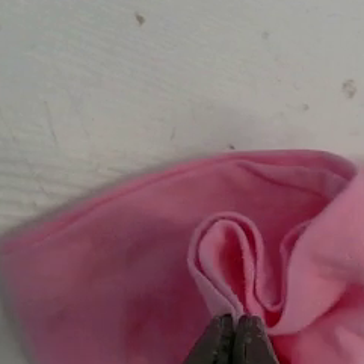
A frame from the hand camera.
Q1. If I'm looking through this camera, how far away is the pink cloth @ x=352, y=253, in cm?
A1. about 19.1 cm

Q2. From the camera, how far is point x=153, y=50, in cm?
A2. about 22.1 cm

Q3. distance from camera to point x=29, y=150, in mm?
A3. about 201 mm

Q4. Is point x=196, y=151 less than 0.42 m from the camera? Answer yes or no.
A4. yes

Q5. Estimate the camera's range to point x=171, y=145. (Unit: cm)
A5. about 22.1 cm

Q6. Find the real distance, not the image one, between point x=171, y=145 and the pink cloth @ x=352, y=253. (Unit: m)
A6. about 0.077 m

